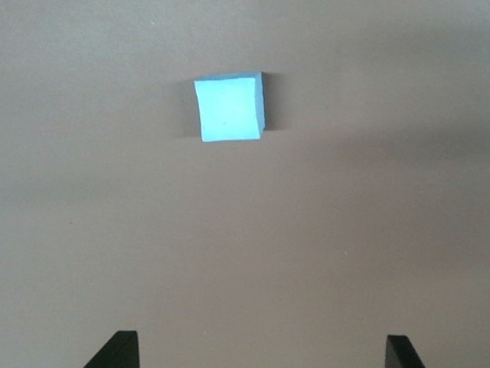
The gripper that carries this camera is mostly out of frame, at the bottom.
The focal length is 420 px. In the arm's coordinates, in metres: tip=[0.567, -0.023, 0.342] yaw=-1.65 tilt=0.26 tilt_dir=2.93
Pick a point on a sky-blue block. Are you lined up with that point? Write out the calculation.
Sky-blue block: pixel (232, 99)
Spot straight below the gripper: (289, 153)
Error right in the picture ≈ -0.053 m
Error up in the picture ≈ 0.069 m
Picture right, in the arm's axes = (cos(yaw), sin(yaw)) = (cos(-1.65), sin(-1.65)) = (-0.079, -0.997)
Picture up, in the arm's axes = (-sin(yaw), cos(yaw)) = (0.997, -0.079)
Move = error right × picture right + error up × picture up = -0.053 × (-0.079, -0.997) + 0.069 × (0.997, -0.079) = (0.073, 0.047) m
New position = tip + move = (0.567, -0.023) + (0.073, 0.047) = (0.640, 0.024) m
Length of the move = √(0.073² + 0.047²) = 0.087 m
Lined up (within 0.02 m)? 0.087 ≥ 0.02, so no
